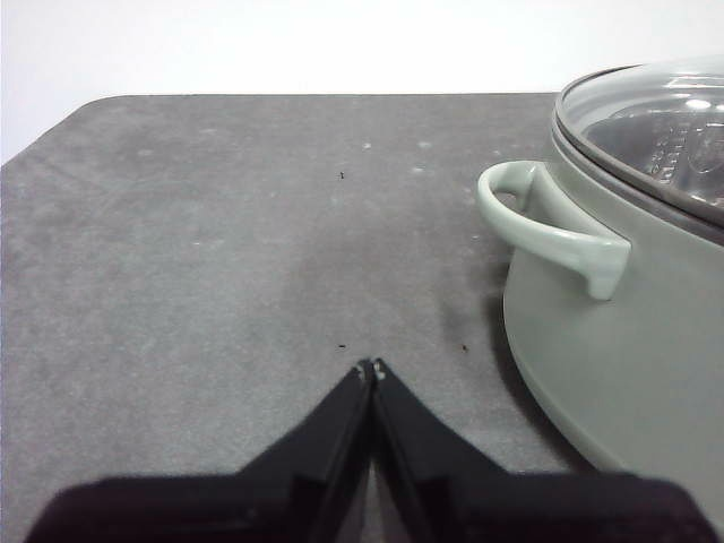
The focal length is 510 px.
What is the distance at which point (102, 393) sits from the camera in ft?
0.91

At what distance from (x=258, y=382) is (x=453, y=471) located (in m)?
0.22

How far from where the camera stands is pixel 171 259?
0.39 metres

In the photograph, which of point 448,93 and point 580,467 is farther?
point 448,93

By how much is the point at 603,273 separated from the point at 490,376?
0.411 ft

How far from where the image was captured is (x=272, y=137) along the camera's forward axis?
60.2cm

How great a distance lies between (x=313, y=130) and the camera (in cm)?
62.1

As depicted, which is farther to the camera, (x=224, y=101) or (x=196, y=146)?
(x=224, y=101)

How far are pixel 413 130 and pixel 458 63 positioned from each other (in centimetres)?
19.0

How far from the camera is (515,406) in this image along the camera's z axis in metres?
0.27

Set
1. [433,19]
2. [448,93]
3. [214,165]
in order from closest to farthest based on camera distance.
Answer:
[214,165]
[433,19]
[448,93]

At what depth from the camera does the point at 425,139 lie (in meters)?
0.60

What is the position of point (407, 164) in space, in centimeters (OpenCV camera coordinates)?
(3.9, -11.4, 54.1)

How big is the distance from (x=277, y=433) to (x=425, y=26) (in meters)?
0.63

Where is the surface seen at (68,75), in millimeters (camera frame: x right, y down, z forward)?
(-425, -278, 726)

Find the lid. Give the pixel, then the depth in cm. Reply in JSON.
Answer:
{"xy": [651, 129], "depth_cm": 28.4}

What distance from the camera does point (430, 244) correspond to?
0.41 m

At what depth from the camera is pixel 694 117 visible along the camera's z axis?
0.29 m
